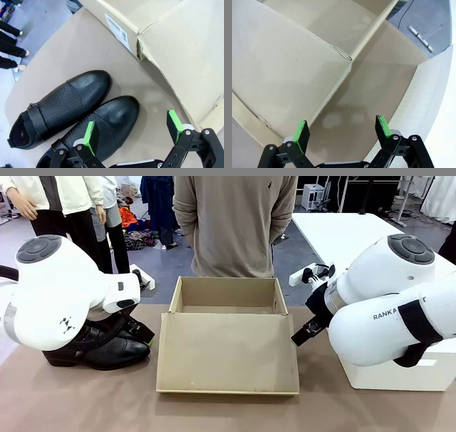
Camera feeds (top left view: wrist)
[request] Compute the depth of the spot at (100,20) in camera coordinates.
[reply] Approx. 258 millimetres
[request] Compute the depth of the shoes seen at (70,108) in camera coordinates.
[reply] Approx. 215 millimetres
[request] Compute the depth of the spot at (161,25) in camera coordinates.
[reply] Approx. 126 millimetres
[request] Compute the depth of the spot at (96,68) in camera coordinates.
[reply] Approx. 268 millimetres
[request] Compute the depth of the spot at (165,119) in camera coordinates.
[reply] Approx. 229 millimetres
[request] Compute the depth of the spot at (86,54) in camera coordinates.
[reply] Approx. 276 millimetres
